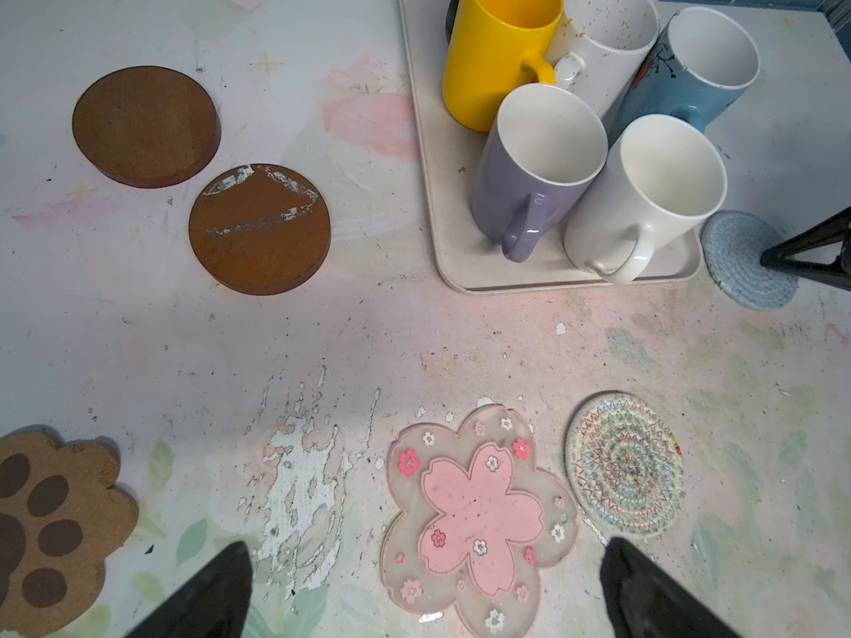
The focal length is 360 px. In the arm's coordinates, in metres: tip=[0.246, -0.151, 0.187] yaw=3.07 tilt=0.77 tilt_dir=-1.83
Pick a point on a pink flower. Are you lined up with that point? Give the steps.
Pink flower: at (408, 459)
Spot straight below the gripper: (377, 495)
Gap right in the picture ≈ 0.021 m
Gap up in the picture ≈ 0.024 m
Picture right, in the arm's axes = (cos(yaw), sin(yaw)) = (cos(3.07), sin(3.07)) = (-0.997, 0.072)
Picture up, in the arm's axes = (-sin(yaw), cos(yaw)) = (-0.072, -0.997)
Move = gap right × picture right + gap up × picture up = 0.021 × (-0.997, 0.072) + 0.024 × (-0.072, -0.997) = (-0.023, -0.022) m
Target = tip + move = (0.246, -0.151) + (-0.023, -0.022) = (0.223, -0.173) m
Length of the move = √((-0.023)² + (-0.022)²) = 0.032 m
Lined up (within 0.02 m)? 0.032 ≥ 0.02, so no
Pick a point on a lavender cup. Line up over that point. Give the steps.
Lavender cup: at (553, 118)
Spot straight below the gripper: (377, 495)
Gap right in the picture ≈ 0.127 m
Gap up in the picture ≈ 0.269 m
Picture right, in the arm's axes = (cos(yaw), sin(yaw)) = (cos(3.07), sin(3.07)) = (-0.997, 0.072)
Picture up, in the arm's axes = (-sin(yaw), cos(yaw)) = (-0.072, -0.997)
Move = gap right × picture right + gap up × picture up = 0.127 × (-0.997, 0.072) + 0.269 × (-0.072, -0.997) = (-0.146, -0.259) m
Target = tip + move = (0.246, -0.151) + (-0.146, -0.259) = (0.100, -0.410) m
Length of the move = √((-0.146)² + (-0.259)²) = 0.297 m
Lined up before moving (within 0.02 m)? 0.297 ≥ 0.02, so no
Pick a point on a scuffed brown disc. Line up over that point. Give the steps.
Scuffed brown disc: at (145, 118)
Spot straight below the gripper: (377, 495)
Gap right in the picture ≈ -0.205 m
Gap up in the picture ≈ 0.287 m
Picture right, in the arm's axes = (cos(yaw), sin(yaw)) = (cos(3.07), sin(3.07)) = (-0.997, 0.072)
Picture up, in the arm's axes = (-sin(yaw), cos(yaw)) = (-0.072, -0.997)
Move = gap right × picture right + gap up × picture up = -0.205 × (-0.997, 0.072) + 0.287 × (-0.072, -0.997) = (0.184, -0.301) m
Target = tip + move = (0.246, -0.151) + (0.184, -0.301) = (0.430, -0.452) m
Length of the move = √(0.184² + (-0.301)²) = 0.353 m
Lined up before moving (within 0.02 m)? 0.353 ≥ 0.02, so no
